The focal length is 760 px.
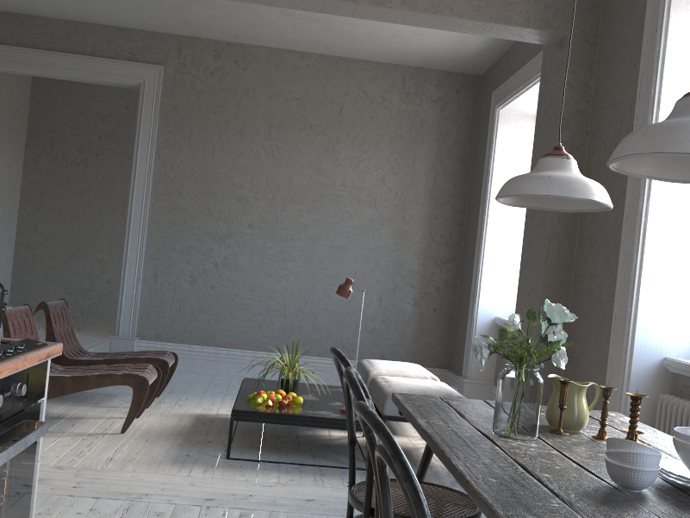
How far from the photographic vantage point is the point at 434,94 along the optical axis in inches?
305

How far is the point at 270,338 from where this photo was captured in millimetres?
7599

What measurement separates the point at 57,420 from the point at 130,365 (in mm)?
584

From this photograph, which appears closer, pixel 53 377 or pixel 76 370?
pixel 53 377

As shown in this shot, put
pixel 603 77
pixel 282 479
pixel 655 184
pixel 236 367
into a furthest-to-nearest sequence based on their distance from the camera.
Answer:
pixel 236 367
pixel 603 77
pixel 282 479
pixel 655 184

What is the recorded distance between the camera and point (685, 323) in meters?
3.83

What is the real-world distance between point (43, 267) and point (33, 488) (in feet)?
26.5

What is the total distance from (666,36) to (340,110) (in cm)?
419

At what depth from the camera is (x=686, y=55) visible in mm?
3846

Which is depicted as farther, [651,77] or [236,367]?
[236,367]

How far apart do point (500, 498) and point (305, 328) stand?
6116 mm

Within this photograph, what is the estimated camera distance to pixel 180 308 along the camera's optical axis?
24.7 ft

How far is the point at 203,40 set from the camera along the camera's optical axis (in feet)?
24.8

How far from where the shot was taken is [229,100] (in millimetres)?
7590

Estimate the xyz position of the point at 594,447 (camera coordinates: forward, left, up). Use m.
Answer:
(2.19, -0.72, -0.55)

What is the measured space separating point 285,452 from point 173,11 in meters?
4.18

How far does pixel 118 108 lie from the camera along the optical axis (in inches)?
386

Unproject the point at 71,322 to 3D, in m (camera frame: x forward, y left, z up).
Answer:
(6.08, 2.17, -0.51)

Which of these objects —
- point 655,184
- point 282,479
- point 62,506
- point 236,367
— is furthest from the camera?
point 236,367

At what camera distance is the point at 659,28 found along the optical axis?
3.88m

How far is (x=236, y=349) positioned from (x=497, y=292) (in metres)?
2.60

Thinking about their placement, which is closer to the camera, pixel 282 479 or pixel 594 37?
pixel 282 479

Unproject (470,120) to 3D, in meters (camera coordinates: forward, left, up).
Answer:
(7.79, -1.28, 1.41)
